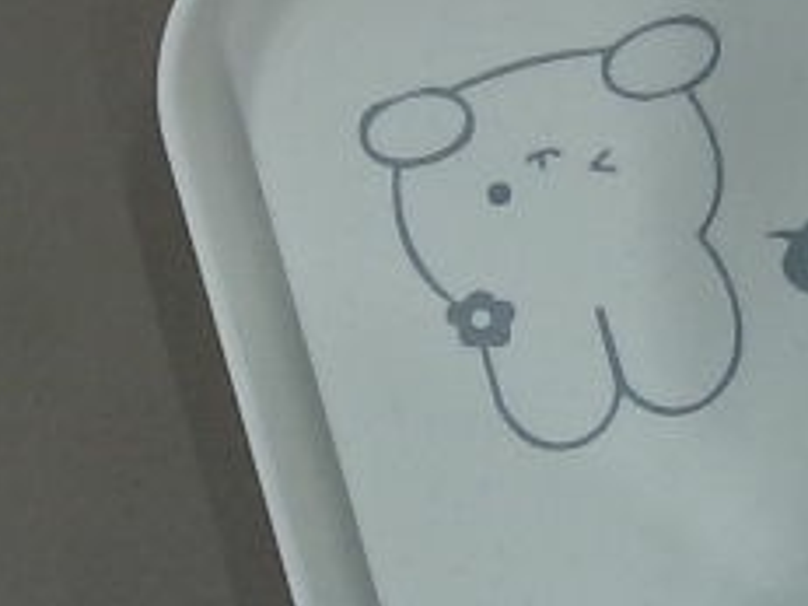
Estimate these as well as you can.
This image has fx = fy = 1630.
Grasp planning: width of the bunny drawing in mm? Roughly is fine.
49
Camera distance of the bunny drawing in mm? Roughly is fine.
265
